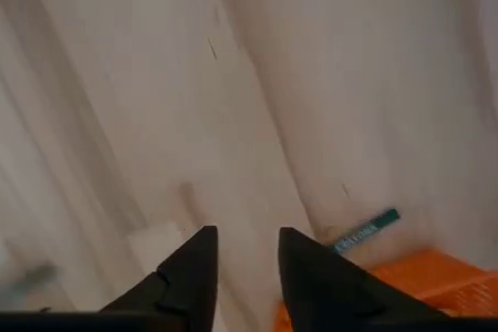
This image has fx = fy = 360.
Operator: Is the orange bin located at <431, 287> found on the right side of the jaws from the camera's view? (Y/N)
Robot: Y.
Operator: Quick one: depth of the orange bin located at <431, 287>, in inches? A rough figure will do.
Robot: ~9in.
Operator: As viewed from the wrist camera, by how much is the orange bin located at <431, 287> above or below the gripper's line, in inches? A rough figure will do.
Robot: 3in down.
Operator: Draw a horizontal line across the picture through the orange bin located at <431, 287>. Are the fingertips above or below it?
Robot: Above.
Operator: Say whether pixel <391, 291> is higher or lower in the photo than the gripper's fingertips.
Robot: Lower.
